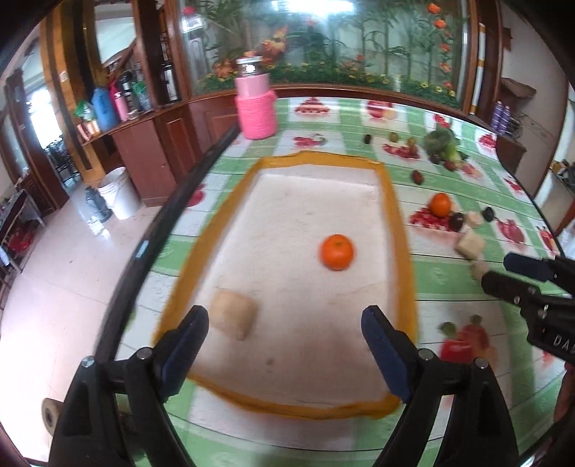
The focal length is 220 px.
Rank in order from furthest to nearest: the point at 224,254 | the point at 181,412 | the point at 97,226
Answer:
the point at 97,226 > the point at 224,254 > the point at 181,412

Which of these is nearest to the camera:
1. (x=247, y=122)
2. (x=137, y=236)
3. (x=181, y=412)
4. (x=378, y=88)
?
(x=181, y=412)

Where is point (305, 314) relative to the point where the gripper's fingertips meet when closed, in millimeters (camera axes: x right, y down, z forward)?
(19, 24, 58)

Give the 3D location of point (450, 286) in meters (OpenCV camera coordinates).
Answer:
(0.184, 0.043, 0.191)

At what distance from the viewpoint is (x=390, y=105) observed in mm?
453

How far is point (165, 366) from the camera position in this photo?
0.063 metres

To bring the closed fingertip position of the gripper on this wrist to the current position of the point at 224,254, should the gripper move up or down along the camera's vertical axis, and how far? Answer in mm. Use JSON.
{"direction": "up", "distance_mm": 28}

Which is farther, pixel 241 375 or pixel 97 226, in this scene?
pixel 97 226

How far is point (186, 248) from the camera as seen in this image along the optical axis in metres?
0.249

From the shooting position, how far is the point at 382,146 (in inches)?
15.65

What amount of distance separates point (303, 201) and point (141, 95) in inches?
62.68

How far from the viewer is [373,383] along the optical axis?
0.461ft

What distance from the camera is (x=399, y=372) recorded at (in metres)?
0.066

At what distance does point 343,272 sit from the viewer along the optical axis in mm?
213

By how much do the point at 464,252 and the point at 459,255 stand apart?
1.2 cm

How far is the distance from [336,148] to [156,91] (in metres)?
1.376

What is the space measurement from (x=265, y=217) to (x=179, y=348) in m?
0.211

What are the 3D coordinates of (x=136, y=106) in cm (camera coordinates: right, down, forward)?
(-104.8, -100.7, 106.6)

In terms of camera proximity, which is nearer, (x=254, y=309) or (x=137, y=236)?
(x=254, y=309)

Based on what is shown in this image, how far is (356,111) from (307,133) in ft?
0.600

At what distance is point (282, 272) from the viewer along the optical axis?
219mm

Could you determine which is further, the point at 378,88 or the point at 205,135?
the point at 205,135

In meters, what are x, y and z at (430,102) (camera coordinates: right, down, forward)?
(0.878, -0.873, 0.888)

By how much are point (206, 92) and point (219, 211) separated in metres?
1.305

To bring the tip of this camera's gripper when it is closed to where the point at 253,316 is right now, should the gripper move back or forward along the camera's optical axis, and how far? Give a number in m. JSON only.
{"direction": "forward", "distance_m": 0.056}

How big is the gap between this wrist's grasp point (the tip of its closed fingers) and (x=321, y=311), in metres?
0.071

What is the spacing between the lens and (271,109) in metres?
0.392
